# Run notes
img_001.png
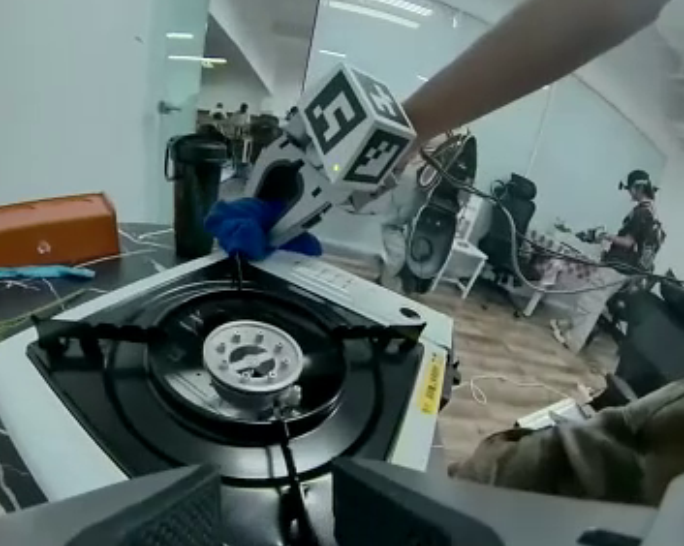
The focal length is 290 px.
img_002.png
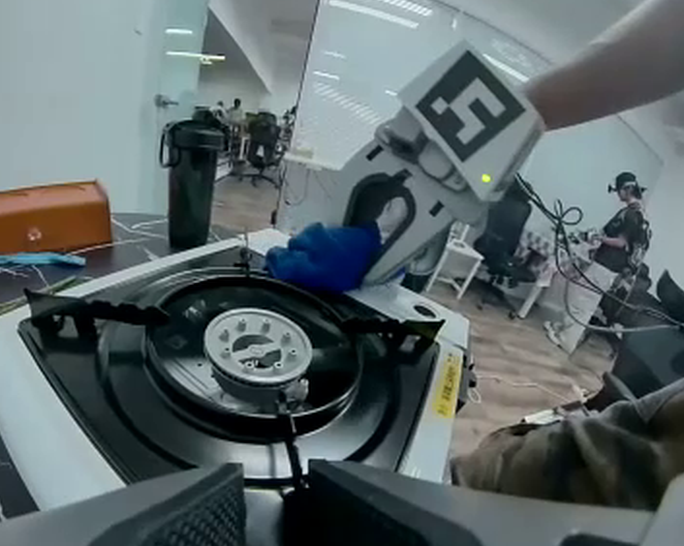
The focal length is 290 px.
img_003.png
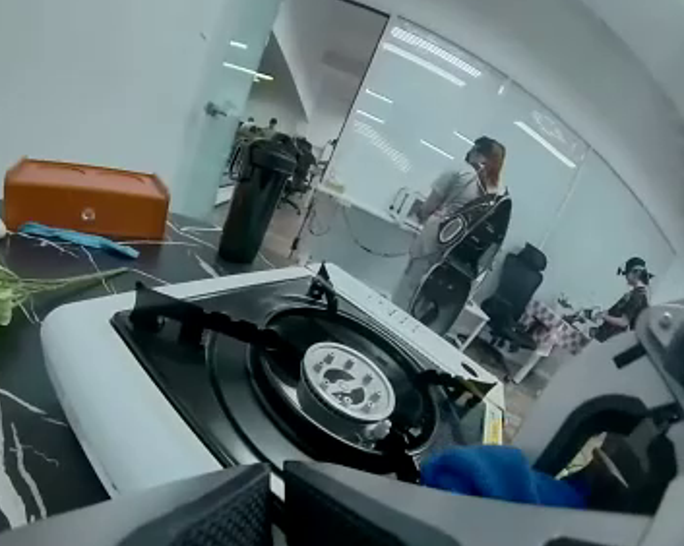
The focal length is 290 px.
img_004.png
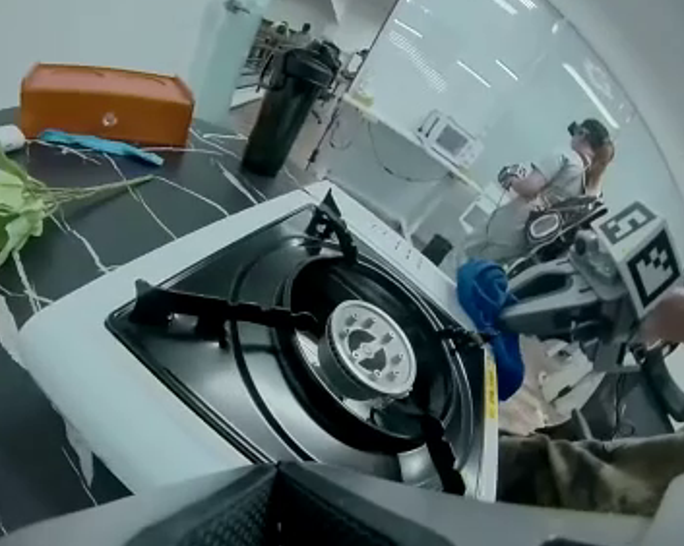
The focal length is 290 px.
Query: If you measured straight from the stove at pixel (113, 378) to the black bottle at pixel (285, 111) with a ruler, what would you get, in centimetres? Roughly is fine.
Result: 43 centimetres
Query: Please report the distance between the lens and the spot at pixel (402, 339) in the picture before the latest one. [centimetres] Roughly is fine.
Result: 28 centimetres
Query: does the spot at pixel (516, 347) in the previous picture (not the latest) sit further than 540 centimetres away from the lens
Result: no
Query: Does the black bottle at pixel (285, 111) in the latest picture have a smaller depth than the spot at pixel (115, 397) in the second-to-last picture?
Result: no
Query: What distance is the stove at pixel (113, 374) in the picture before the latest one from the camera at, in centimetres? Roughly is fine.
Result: 10 centimetres
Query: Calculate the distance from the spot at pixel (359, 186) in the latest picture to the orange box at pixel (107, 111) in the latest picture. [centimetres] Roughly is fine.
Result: 228 centimetres
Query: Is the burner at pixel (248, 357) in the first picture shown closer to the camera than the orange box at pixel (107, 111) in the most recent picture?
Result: yes
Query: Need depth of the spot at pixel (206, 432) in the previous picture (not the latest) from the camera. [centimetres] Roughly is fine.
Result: 10 centimetres
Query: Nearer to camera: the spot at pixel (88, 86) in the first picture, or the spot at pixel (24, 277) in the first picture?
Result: the spot at pixel (24, 277) in the first picture
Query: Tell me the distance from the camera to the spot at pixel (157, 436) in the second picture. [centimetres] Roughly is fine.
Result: 9 centimetres
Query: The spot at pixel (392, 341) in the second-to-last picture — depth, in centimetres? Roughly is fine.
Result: 25 centimetres
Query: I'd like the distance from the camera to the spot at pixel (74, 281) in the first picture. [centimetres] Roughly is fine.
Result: 31 centimetres
